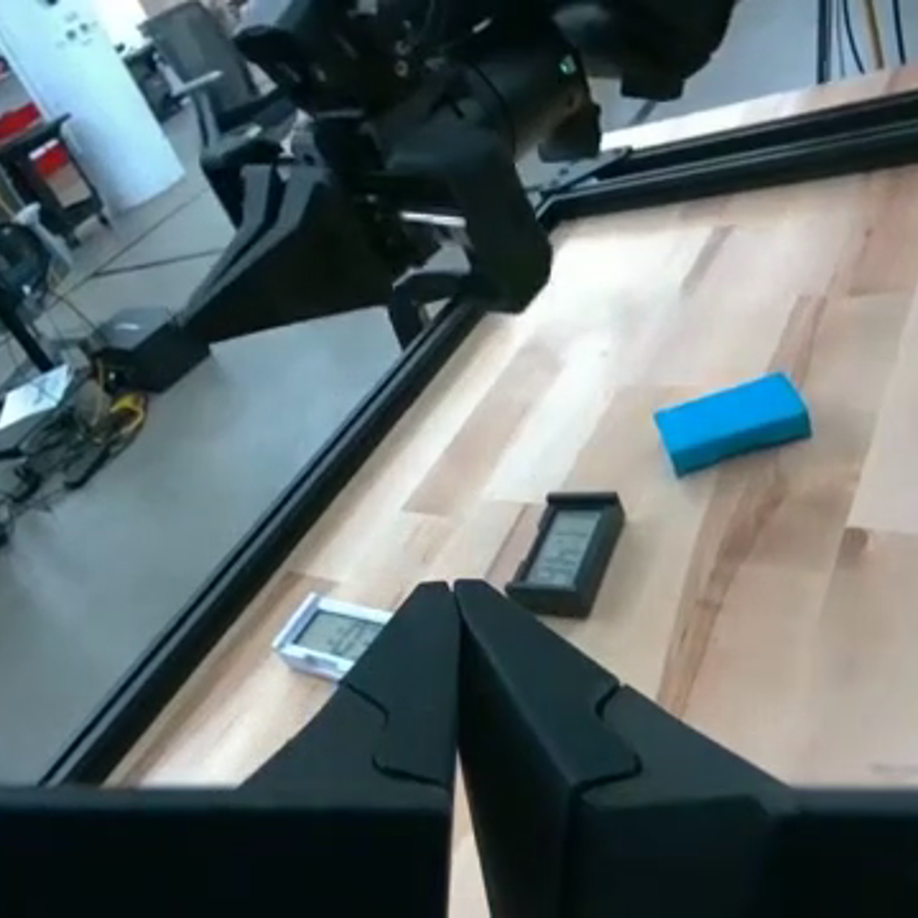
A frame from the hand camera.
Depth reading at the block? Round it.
0.37 m.
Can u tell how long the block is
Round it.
0.06 m.
